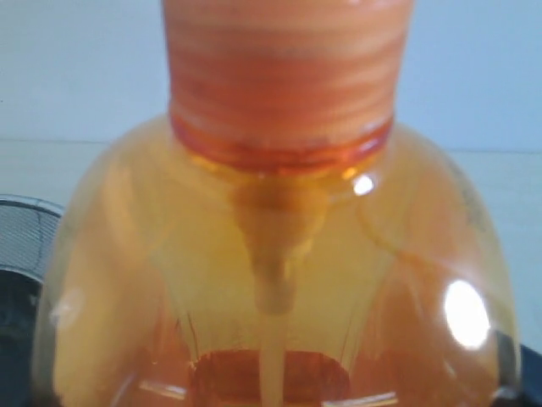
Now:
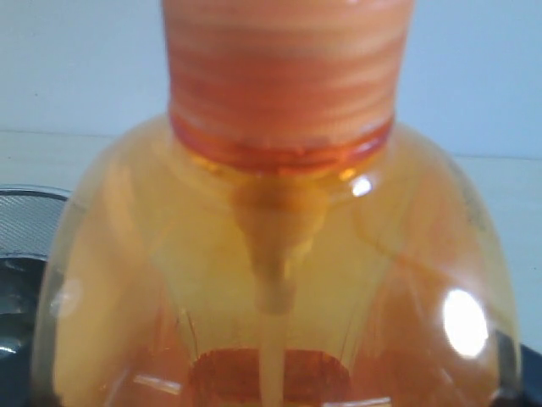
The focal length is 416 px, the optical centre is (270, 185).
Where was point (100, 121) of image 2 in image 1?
[69, 127]
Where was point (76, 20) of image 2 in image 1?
[41, 25]
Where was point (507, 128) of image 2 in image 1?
[473, 124]
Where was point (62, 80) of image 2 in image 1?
[28, 86]
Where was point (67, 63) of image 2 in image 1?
[33, 68]
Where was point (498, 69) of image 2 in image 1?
[462, 67]
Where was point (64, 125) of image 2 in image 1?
[32, 131]
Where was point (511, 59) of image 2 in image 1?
[474, 57]
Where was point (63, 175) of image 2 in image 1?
[31, 182]
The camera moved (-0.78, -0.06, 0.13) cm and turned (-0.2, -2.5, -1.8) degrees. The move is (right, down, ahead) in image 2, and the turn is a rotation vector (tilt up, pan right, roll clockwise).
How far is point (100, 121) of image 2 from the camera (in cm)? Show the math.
Same point in image 1: (69, 127)
Lens distortion: small
Corrected for the turn = (69, 127) rotated by (0.2, 2.5, 1.8) degrees = (93, 121)
Shift in x = 93 − 100 = -7 px, too small to triangulate
Depth ≈ 45.9 cm
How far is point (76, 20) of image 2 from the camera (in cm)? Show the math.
Same point in image 1: (41, 25)
Lens distortion: small
Corrected for the turn = (41, 25) rotated by (0.2, 2.5, 1.8) degrees = (69, 20)
Shift in x = 69 − 76 = -7 px, too small to triangulate
Depth ≈ 39.0 cm
